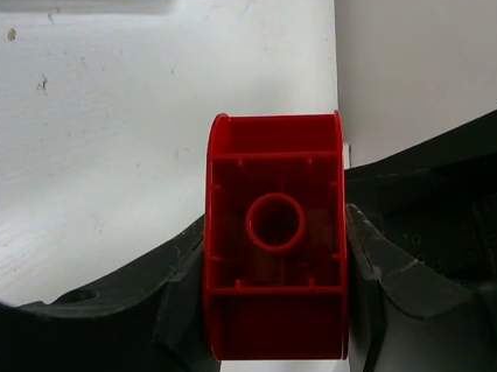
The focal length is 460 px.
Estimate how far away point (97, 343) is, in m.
0.048
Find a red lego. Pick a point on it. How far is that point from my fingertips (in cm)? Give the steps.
Where the fingertips would meet: at (293, 211), depth ≈ 14.9 cm
Red lego: at (277, 251), depth ≈ 10.8 cm
Ahead = object depth − fingertip depth = 10.8 − 14.9 = -4.1 cm
Right of the fingertips ≈ -0.2 cm
Down from the fingertips ≈ 0.5 cm
Straight-line distance = √(ahead² + right² + down²) = √((-4.1)² + (-0.2)² + 0.5²) = 4.1 cm
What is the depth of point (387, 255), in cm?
9.7
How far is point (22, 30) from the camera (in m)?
0.214
